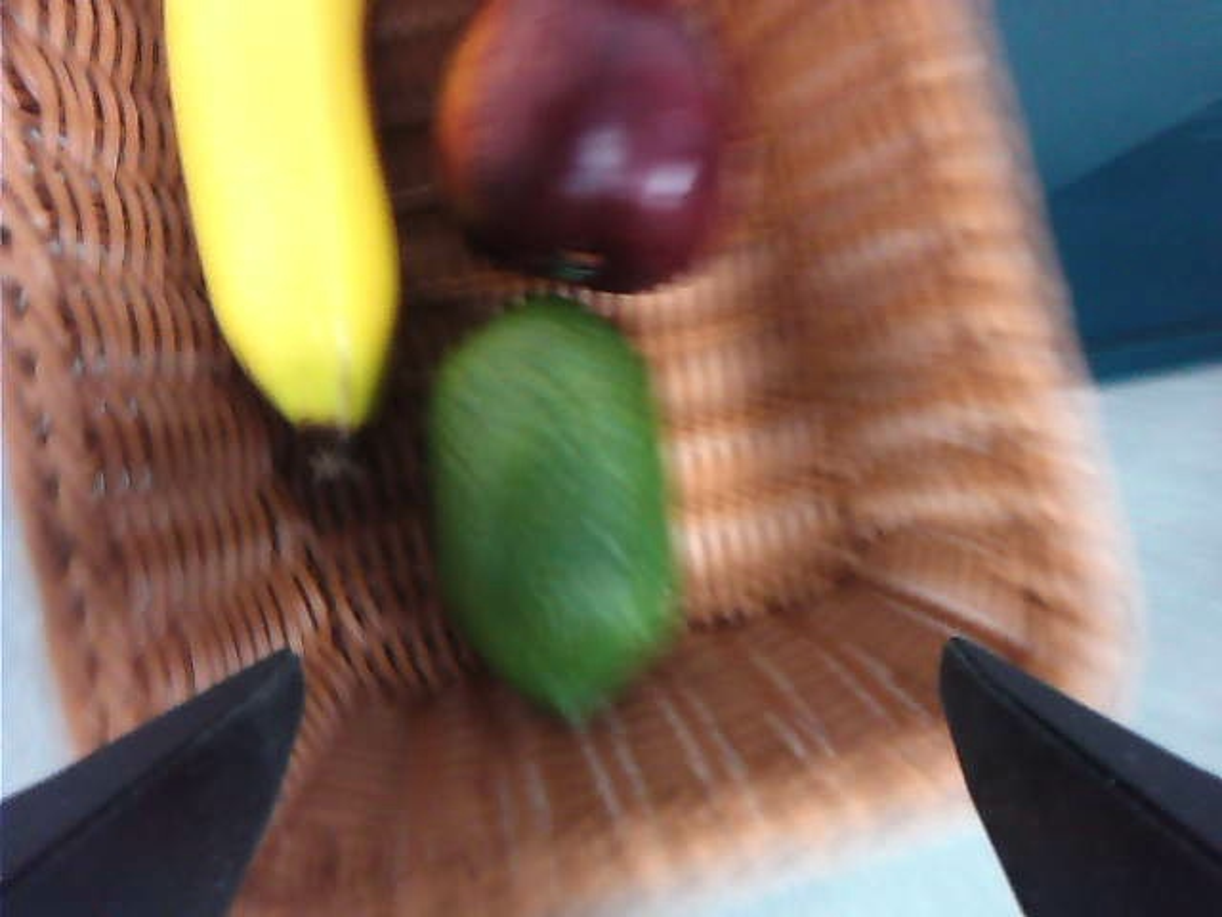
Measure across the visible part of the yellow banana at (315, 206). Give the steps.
Actual size ≈ 3.9 cm
Opposite edges: (192, 224), (388, 197)
Size in pixels = √((388 − 192)² + (224 − 197)²) = 198 px
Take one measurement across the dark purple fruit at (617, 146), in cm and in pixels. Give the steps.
Actual size ≈ 5.9 cm
Opposite edges: (438, 146), (722, 146)
Size in pixels = 722 − 438 = 284 px
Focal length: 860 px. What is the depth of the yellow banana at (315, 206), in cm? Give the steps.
Depth = focal length × actual size ÷ size in pixels = 860 × 3.9 ÷ 198 = 16.9 cm
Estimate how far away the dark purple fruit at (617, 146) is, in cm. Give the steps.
Depth = focal length × actual size ÷ size in pixels = 860 × 5.9 ÷ 284 = 17.9 cm
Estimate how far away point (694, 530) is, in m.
0.216
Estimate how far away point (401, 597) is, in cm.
20.9
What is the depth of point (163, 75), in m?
0.189
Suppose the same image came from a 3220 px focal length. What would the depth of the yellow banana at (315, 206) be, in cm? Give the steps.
Depth = focal length × actual size ÷ size in pixels = 3220 × 3.9 ÷ 198 = 63.4 cm
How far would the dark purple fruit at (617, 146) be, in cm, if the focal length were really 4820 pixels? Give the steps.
Depth = focal length × actual size ÷ size in pixels = 4820 × 5.9 ÷ 284 = 100.1 cm
